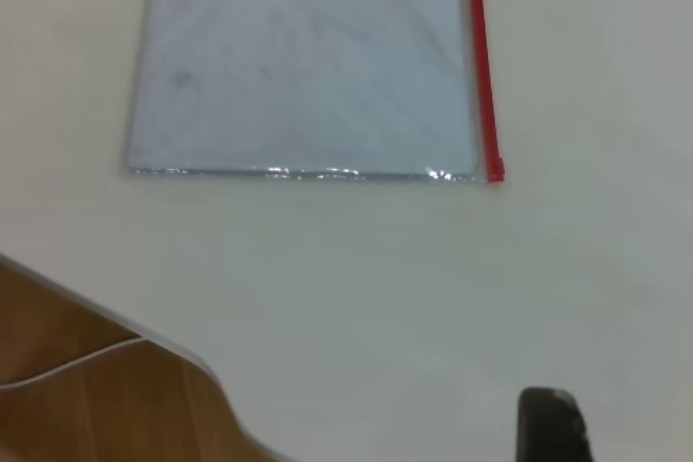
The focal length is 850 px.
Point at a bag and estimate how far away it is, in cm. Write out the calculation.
Location: (310, 28)
Endpoints: (145, 21), (484, 28)
Apparent size = √((484 - 145)² + (28 - 21)²) = 339 px
Real size ≈ 22.9 cm
Distance from the camera = focal length × real size / apparent size = 850 × 22.9 / 339 = 57.4 cm
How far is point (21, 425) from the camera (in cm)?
125.3
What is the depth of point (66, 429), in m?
1.25
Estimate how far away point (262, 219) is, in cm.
50.9
